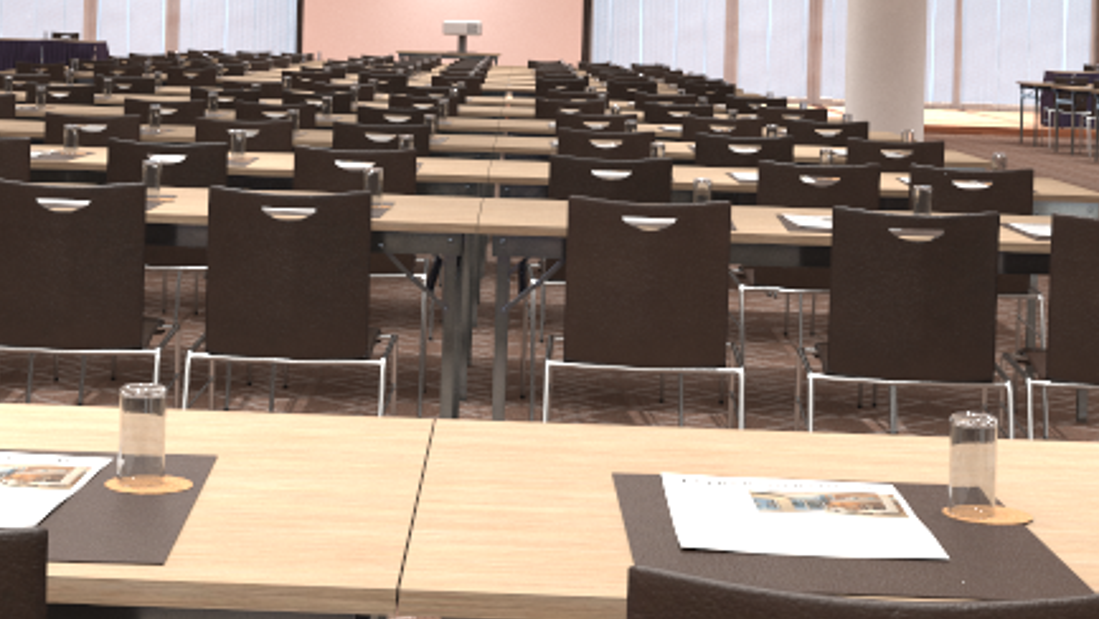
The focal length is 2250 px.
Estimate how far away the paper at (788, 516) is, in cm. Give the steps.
Edges: (669, 510), (923, 523)
True size ≈ 29.3 cm
Apparent size = √((923 − 669)² + (523 − 510)²) = 254 px
Depth = focal length × true size / apparent size = 2250 × 29.3 / 254 = 259.5 cm
